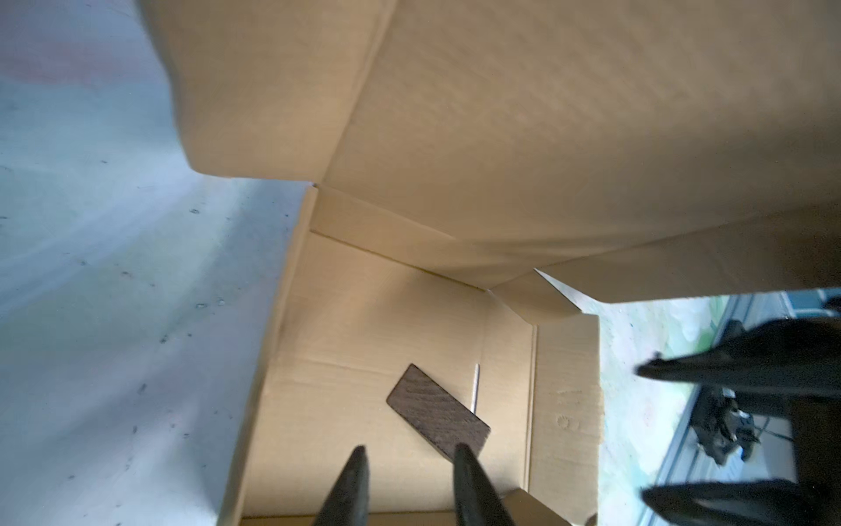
What is the distance between the camera and the box near (609, 145)?
a: 4.0 cm
b: 8.3 cm
=> b
Actual length of the dark wooden block, please.
a: 7.5 cm
b: 46.7 cm
c: 25.4 cm
d: 13.9 cm
=> a
